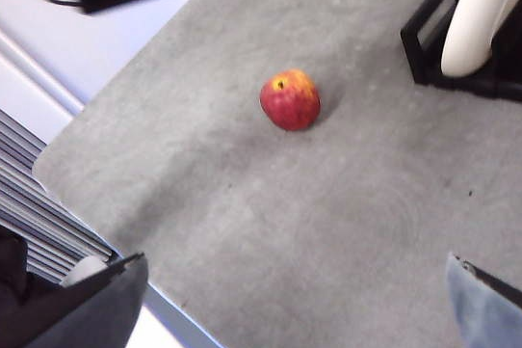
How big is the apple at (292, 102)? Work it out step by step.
Physical size ≈ 7.6 cm
Endpoints: (274, 75), (307, 125)
Apparent size = sqrt((307 - 274)^2 + (125 - 75)^2) = 60 px
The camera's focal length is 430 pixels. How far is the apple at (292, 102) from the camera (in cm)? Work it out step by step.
Distance = focal length * physical size / apparent size = 430 * 7.6 / 60 = 54.5 cm
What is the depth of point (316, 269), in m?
0.45
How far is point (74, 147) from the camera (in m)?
0.79
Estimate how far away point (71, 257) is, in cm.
161.6
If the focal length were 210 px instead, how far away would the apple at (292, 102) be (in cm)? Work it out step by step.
Distance = focal length * physical size / apparent size = 210 * 7.6 / 60 = 26.6 cm
